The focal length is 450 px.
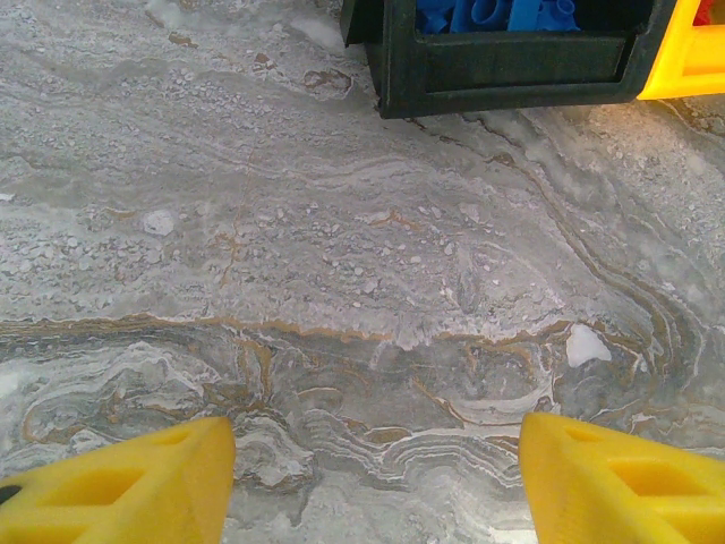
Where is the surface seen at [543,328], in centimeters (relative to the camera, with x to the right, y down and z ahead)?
(7.4, 2.3, 18.8)

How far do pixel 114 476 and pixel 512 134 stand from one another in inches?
8.03

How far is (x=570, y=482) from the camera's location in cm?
7.0

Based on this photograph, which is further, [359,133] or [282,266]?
[359,133]

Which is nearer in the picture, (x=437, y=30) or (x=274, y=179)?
(x=274, y=179)

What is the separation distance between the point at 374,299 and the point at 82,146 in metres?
0.125

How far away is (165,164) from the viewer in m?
0.171

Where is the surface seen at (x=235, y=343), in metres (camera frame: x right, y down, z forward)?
(-0.048, 0.026, 0.159)

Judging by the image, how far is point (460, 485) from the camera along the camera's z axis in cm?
16.3

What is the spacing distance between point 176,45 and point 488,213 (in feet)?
0.497

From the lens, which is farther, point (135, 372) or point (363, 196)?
point (363, 196)

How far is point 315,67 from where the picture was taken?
198 mm

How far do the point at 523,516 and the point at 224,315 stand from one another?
13.4 cm

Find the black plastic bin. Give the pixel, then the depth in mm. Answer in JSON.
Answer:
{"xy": [510, 79], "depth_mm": 176}

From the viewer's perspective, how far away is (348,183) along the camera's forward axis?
0.186 m

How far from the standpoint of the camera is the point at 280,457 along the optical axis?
0.153 metres

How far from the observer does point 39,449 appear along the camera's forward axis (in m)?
0.138

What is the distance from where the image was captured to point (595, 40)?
17.7cm
